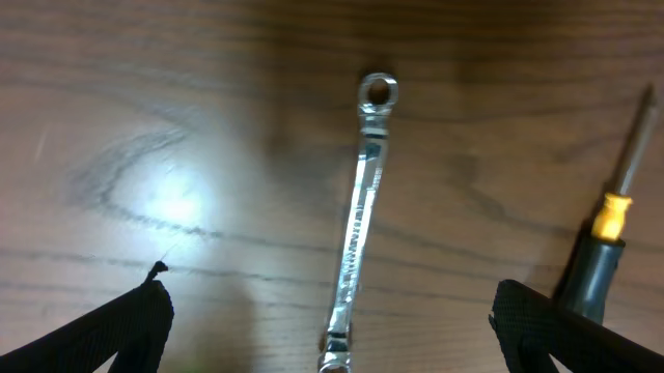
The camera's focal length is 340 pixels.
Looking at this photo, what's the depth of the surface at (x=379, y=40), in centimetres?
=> Its depth is about 14.0 centimetres.
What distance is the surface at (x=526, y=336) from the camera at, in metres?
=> It's about 0.079 metres away.
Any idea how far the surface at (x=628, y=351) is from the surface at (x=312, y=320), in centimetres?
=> approx 14.7 centimetres
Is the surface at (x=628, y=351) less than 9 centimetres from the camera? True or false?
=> True.
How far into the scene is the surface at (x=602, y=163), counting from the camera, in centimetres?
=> Roughly 17.1 centimetres from the viewpoint.
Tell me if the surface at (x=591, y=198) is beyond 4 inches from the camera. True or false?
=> True.
